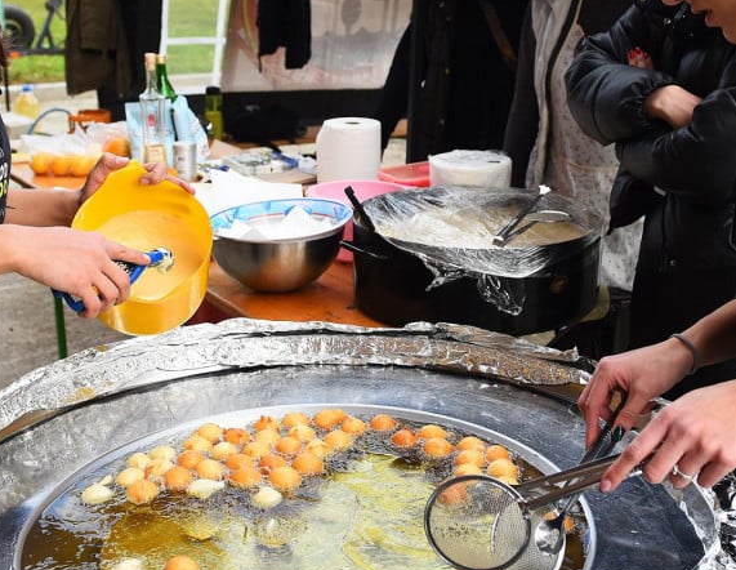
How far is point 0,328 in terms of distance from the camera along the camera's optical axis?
5.24m

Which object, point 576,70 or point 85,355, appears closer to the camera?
point 85,355

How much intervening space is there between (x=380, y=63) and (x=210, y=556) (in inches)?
307

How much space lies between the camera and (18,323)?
209 inches

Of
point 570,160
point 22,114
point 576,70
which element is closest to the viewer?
point 576,70

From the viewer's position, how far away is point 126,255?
161 cm

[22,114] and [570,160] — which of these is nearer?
[570,160]

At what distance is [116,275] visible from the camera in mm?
1525

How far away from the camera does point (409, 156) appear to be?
459cm

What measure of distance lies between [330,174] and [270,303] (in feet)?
3.06

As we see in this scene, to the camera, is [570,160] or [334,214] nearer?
[334,214]

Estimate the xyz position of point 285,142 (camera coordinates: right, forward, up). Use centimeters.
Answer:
(-59, 656, 103)

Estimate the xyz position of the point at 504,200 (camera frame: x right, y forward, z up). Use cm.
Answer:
(41, 275, 26)

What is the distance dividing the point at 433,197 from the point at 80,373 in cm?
124

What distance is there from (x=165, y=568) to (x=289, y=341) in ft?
2.26

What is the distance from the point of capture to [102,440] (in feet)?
5.74

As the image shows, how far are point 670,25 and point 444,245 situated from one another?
1056 millimetres

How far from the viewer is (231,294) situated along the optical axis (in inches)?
103

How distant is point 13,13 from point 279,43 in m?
6.54

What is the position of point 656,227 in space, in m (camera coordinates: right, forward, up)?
(0.88, 2.77, 0.18)

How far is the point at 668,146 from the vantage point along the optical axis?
2425 millimetres

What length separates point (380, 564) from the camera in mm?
1428

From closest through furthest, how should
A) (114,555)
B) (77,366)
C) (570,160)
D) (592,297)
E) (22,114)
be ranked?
(114,555) → (77,366) → (592,297) → (570,160) → (22,114)
